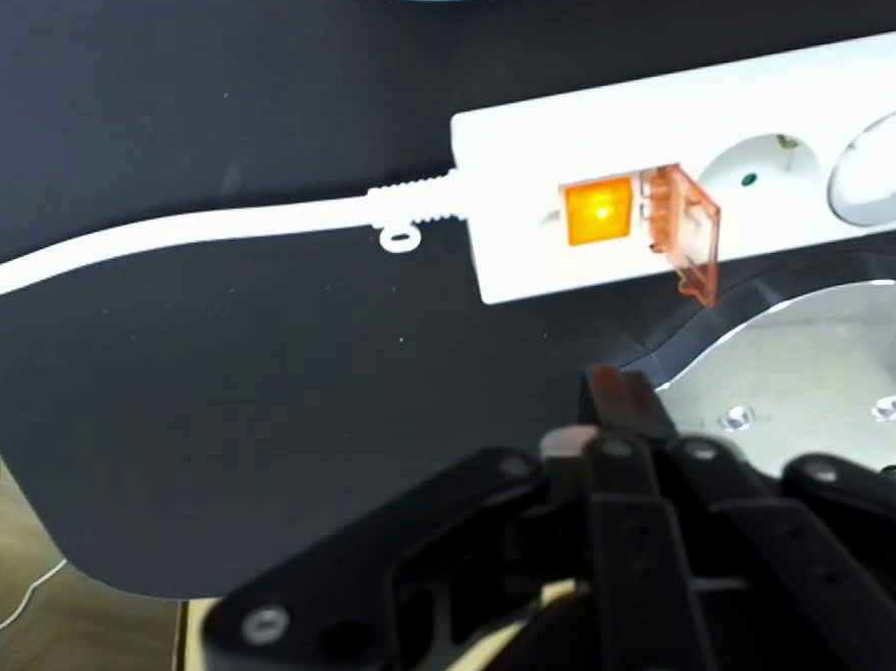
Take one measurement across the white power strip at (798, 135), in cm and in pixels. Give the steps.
Actual size ≈ 6.0 cm
Edge pixels: (783, 54), (818, 243)
Size in the image = √((818 − 783)² + (243 − 54)²) = 192 px
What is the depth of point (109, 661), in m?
1.923
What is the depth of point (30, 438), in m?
0.306
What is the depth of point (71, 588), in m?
1.691
